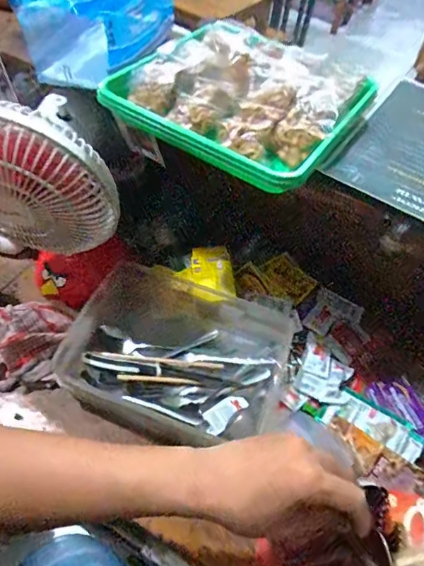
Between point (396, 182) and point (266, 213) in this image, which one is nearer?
point (396, 182)

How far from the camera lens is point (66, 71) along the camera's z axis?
491 mm

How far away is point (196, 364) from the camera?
60.1cm

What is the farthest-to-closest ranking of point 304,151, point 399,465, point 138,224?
point 138,224 > point 399,465 > point 304,151

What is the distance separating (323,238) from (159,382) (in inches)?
13.32

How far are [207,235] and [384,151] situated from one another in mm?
306

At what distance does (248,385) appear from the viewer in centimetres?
57.8

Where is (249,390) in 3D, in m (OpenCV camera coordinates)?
(0.051, 0.148, 0.579)

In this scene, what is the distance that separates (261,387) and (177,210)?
29.5cm

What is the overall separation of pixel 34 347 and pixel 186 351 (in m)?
0.208

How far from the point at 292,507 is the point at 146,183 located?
45.4 cm

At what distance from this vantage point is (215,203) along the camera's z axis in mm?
661

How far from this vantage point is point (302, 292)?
0.685 m

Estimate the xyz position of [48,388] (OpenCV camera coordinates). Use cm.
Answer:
(-22.8, 14.6, 58.7)

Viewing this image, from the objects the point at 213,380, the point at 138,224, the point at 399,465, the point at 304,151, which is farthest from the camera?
the point at 138,224

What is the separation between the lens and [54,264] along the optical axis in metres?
0.654

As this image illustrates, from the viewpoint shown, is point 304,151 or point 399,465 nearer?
point 304,151

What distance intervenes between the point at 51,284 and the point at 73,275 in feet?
0.123

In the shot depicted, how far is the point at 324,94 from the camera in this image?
428mm

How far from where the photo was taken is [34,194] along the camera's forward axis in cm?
44.4

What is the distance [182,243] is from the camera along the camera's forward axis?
0.696m

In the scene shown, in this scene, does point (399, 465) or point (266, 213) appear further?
point (266, 213)

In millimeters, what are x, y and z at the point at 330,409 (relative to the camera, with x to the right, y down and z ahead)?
(156, 166, 556)
